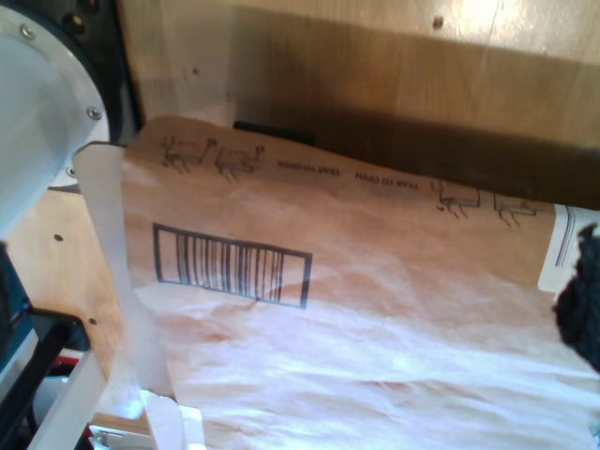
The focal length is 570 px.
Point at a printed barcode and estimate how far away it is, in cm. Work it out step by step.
Position in the image: (263, 272)
Edges: (155, 252), (309, 281)
Apparent span = √((309 - 155)² + (281 - 252)²) = 157 px
Actual span ≈ 7.3 cm
Depth = focal length · actual span / apparent span = 570 · 7.3 / 157 = 26.5 cm
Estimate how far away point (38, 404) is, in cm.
51.0
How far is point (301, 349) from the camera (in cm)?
31.2
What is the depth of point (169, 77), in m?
0.330
